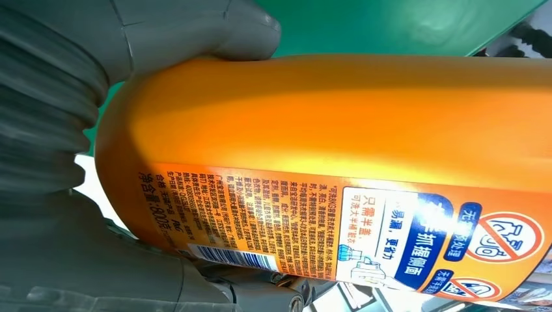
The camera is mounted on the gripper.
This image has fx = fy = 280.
What's the range from the camera to the spot at (x=274, y=144)?
7.3 centimeters

